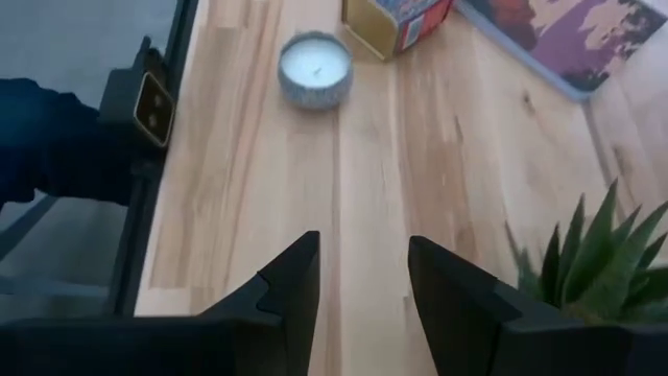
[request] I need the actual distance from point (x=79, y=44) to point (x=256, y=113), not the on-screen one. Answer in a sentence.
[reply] Measured point to point, point (x=79, y=44) and point (x=256, y=113) are 1.35m apart.
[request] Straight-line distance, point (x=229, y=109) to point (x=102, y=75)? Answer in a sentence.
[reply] The estimated distance from point (x=102, y=75) to point (x=229, y=109) is 1.20m.
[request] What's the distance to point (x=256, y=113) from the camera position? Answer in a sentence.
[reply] The range from the camera to point (x=256, y=113) is 0.29m.
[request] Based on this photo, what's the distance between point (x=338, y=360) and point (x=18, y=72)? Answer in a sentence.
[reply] From point (x=338, y=360) to point (x=18, y=72) it is 1.54m.
